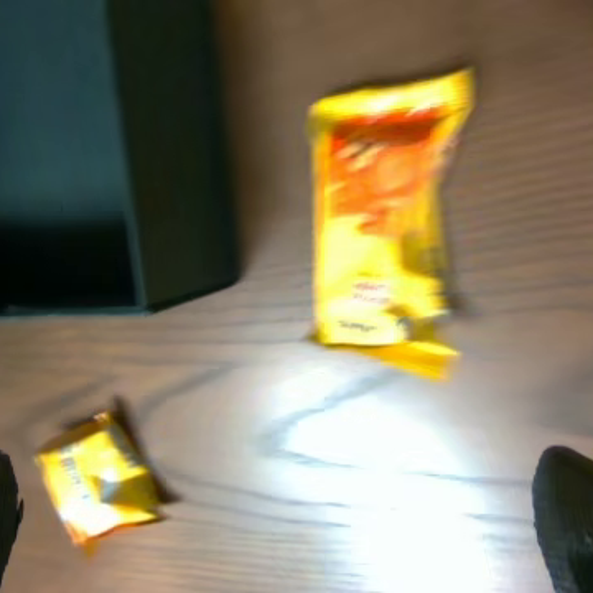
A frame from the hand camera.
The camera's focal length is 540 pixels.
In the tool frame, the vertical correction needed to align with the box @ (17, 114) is 38 millimeters up.
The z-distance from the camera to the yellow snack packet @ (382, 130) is 215 millimeters.
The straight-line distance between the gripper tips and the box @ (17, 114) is 298 millimeters.
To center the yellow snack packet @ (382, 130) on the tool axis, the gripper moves 46 millimeters right and 42 millimeters up.
